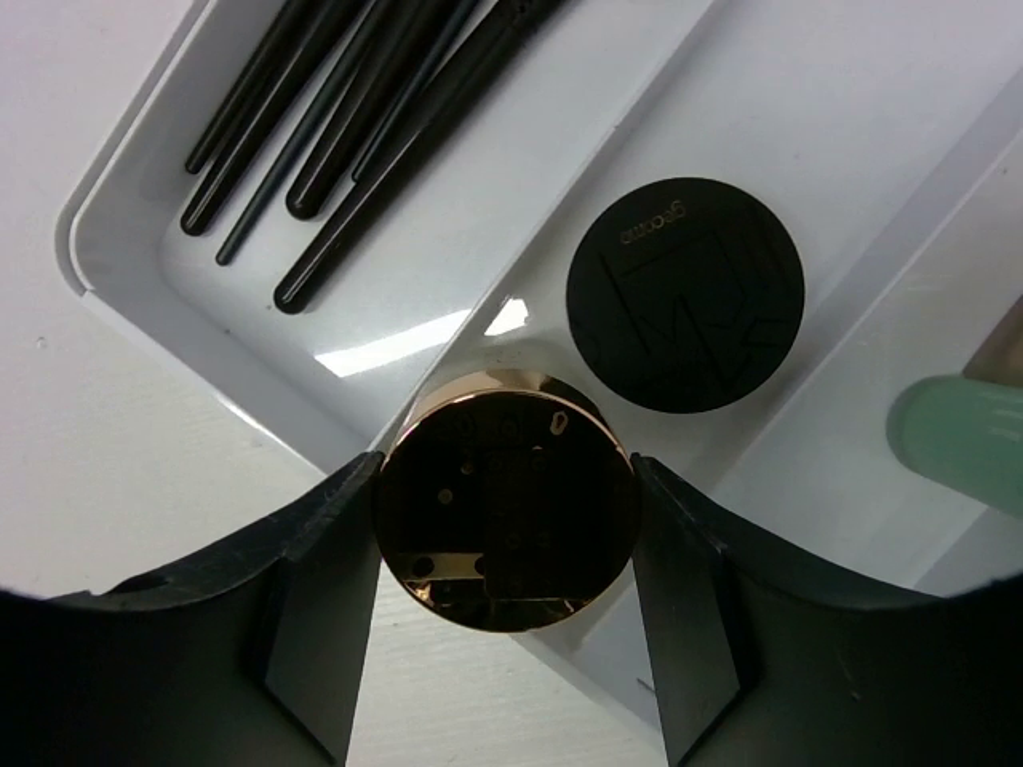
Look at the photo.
- Looking at the flat black round pot, how wide is it, in mm? A rough figure will do. Digits only.
= 60
- Tell me how far into the scene the white tray sits, measured from the camera. (Unit: mm) A rough figure will do. Digits only.
= 191
- closest to cam between the round tan-gold jar and the pale green bottle?
= round tan-gold jar
- Quick check: how far is the flat black round pot seen at (688,293) from the round tan-gold jar seen at (505,497), in mm? A rough figure will do. Digits only.
= 72
